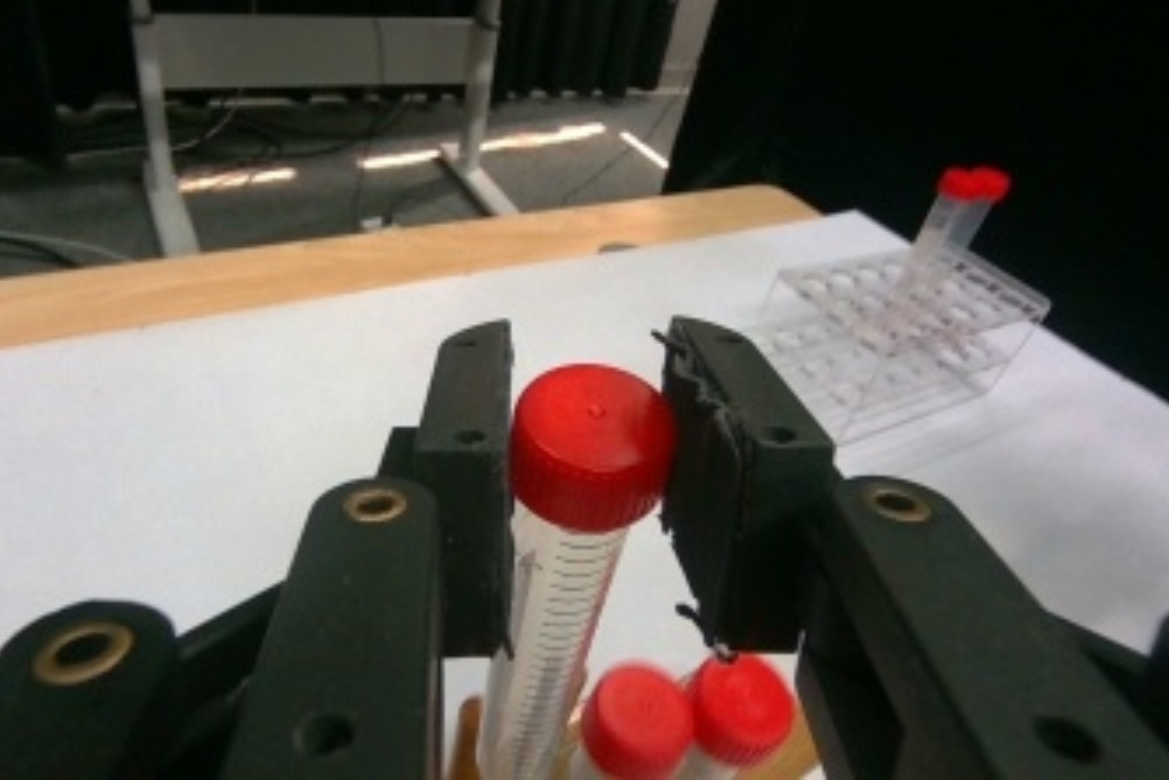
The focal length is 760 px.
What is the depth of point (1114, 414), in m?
0.50
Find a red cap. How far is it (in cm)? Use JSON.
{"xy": [638, 718], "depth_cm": 14.7}
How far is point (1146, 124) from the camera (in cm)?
89.9
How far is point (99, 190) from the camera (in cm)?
169.9
